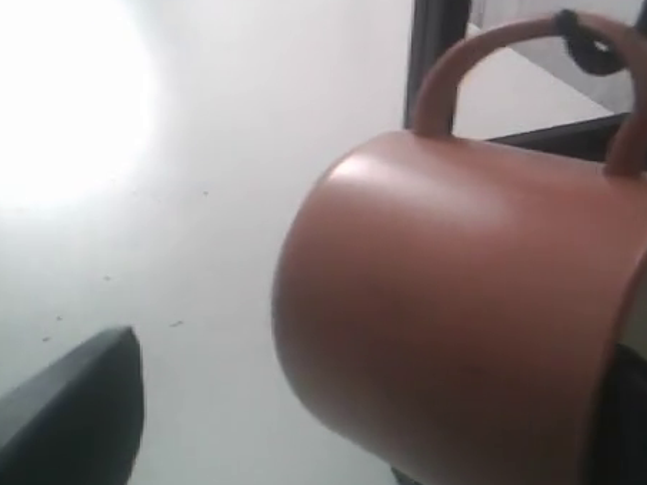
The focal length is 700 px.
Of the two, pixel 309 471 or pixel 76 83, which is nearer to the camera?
pixel 309 471

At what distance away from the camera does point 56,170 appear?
1.867ft

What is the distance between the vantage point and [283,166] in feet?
1.907

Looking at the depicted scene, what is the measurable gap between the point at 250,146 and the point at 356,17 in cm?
29.9

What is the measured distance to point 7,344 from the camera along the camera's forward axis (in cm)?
43.6

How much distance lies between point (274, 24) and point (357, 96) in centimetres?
18.0

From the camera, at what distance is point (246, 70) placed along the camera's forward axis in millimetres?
707

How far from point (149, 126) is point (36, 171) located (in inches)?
4.00

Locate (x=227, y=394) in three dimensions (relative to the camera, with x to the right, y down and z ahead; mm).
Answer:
(-54, 86, 410)

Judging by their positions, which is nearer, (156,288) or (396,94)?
(156,288)

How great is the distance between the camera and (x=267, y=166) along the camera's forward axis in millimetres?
581

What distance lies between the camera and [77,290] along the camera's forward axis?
471 mm

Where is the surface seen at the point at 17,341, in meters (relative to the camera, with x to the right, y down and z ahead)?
(-0.181, 0.058, 0.438)

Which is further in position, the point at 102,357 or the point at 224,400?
the point at 224,400

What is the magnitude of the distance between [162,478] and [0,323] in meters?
0.156

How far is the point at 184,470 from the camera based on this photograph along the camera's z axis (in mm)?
374

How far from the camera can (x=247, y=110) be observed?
0.649 m

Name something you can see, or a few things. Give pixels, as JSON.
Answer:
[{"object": "rack hook", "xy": [587, 40]}, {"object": "pink mug", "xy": [483, 343]}]
